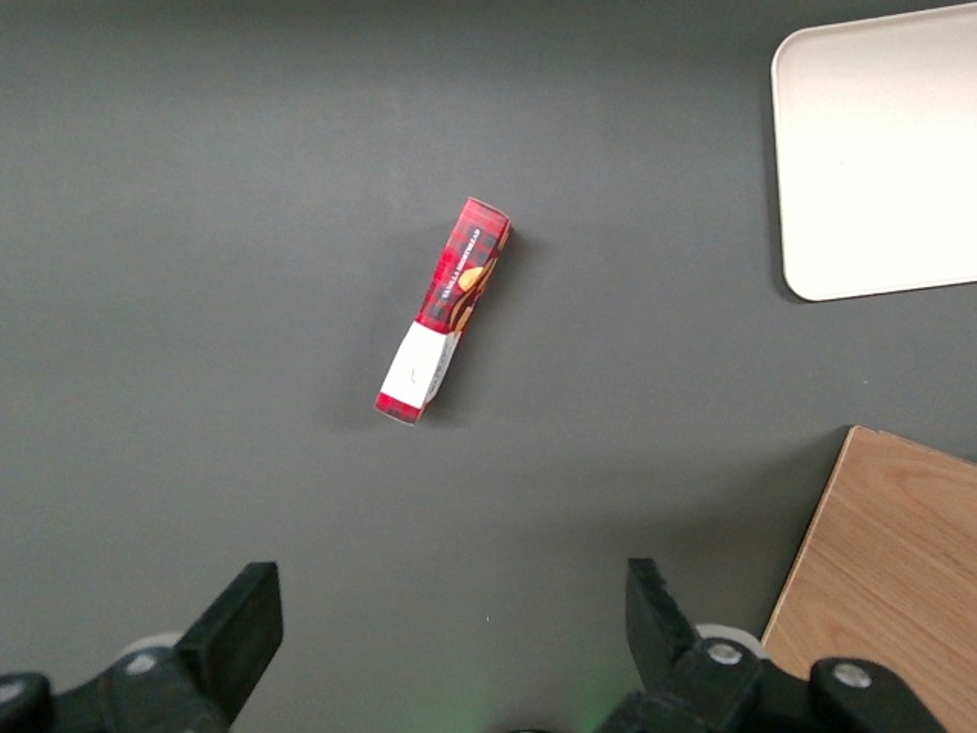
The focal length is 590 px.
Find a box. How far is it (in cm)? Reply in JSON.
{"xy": [446, 309], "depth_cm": 52.6}
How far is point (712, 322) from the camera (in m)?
0.620
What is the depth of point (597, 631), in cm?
66.9
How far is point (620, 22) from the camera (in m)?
0.582
